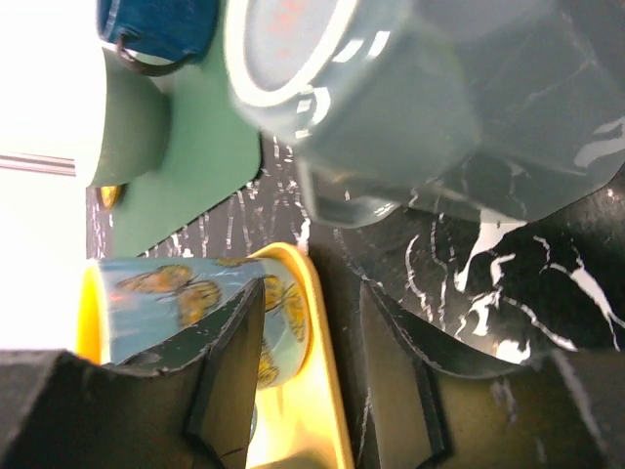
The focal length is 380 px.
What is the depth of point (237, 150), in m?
0.31
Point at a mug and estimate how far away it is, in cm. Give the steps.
Location: (170, 29)
Endpoints: (101, 38), (211, 38)
Size in pixels = 211 - 101 = 110 px
True size ≈ 9.3 cm
Depth = focal length × true size / size in pixels = 380 × 9.3 / 110 = 32.1 cm
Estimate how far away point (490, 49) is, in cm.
7.0
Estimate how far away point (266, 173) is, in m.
0.28
